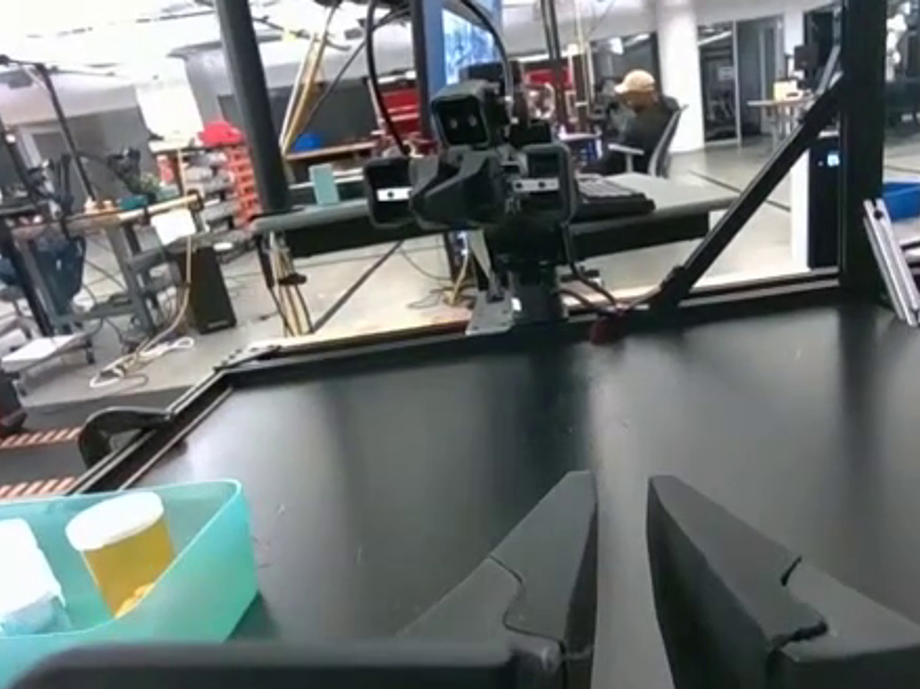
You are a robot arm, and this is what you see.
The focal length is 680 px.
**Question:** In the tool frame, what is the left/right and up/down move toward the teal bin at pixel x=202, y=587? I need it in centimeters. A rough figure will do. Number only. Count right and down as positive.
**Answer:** (-19, +16)

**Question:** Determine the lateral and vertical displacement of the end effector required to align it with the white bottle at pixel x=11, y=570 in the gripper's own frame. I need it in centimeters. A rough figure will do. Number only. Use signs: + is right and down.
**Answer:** (-31, +17)

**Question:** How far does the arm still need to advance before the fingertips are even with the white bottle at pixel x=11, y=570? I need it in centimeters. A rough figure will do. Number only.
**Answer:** 21

